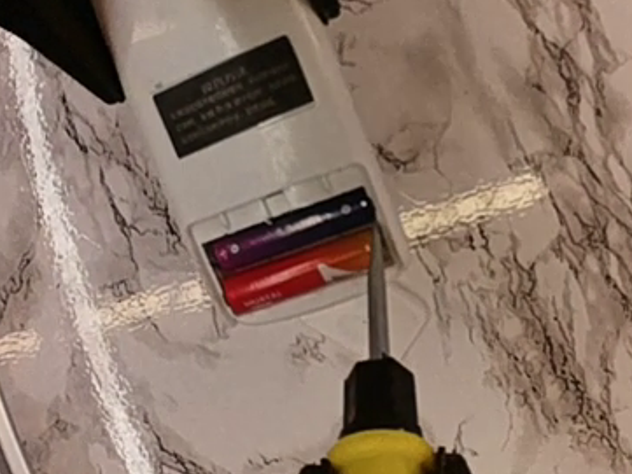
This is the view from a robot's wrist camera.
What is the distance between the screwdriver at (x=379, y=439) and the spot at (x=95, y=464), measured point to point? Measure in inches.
~8.5 in
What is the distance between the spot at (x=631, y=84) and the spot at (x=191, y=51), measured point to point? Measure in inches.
~9.8 in
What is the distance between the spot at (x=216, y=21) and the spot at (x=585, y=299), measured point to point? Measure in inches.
~9.0 in
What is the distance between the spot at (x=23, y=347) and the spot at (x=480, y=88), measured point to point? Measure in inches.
~9.8 in
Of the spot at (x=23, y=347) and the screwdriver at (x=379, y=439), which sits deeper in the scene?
the spot at (x=23, y=347)
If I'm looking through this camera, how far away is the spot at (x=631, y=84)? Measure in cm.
~28.3 cm
